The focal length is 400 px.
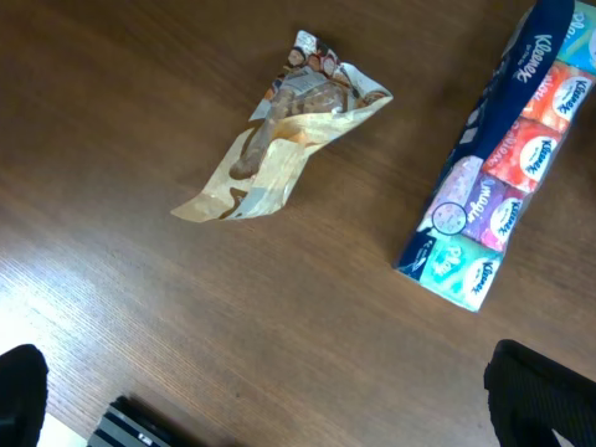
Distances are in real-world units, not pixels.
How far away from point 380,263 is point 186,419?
24.9cm

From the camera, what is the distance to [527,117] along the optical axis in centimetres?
33.1

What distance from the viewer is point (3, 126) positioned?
0.438 m

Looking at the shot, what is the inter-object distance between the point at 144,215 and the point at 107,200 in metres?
0.045

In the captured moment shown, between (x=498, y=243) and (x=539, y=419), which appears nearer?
(x=539, y=419)

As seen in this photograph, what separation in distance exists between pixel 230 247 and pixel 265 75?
181mm

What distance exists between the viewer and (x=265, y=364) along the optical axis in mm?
397

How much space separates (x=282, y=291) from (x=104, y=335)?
0.194 m

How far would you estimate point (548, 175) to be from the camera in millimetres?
384

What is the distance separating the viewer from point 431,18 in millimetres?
402

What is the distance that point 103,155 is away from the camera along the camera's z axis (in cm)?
42.5

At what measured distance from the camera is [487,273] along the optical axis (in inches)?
13.00

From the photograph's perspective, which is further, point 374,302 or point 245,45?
point 245,45

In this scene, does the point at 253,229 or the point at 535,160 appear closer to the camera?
the point at 535,160

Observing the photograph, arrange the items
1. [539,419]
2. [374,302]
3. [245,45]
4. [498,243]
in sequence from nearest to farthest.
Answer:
[539,419] → [498,243] → [374,302] → [245,45]

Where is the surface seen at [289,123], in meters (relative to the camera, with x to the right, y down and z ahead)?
(-0.007, -0.085, 0.345)

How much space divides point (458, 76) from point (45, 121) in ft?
1.439

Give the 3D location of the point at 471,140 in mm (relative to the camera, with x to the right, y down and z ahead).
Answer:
(148, -71, 350)

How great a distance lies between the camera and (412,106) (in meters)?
0.399

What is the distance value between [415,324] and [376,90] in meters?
0.218

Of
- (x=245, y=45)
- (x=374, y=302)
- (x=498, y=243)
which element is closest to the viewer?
(x=498, y=243)

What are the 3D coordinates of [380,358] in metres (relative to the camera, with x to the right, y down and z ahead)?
(0.079, 0.129, 0.388)

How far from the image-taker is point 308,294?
39.7 cm
